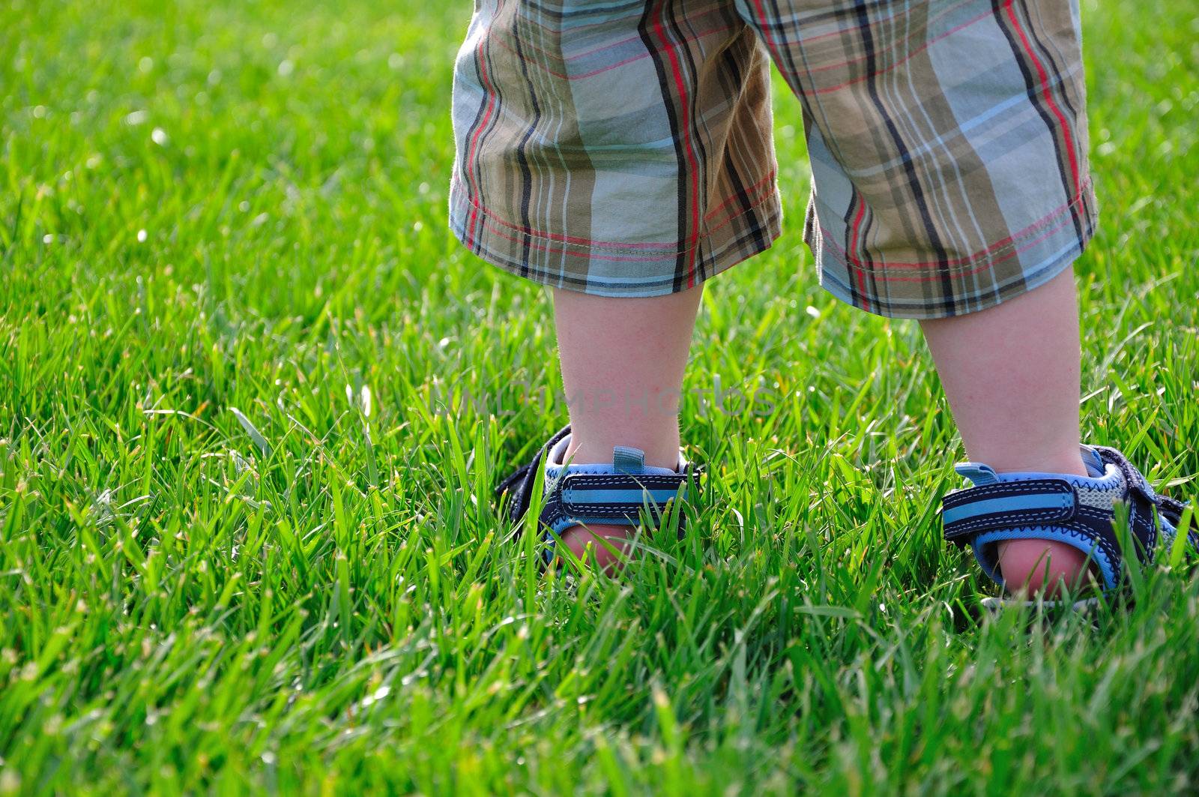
Tell me how wide the blue sandal at column 1061, row 513 is. Answer in metres. 0.059
Depth to the blue sandal at column 1061, row 513, please. Answer in metres. 0.600
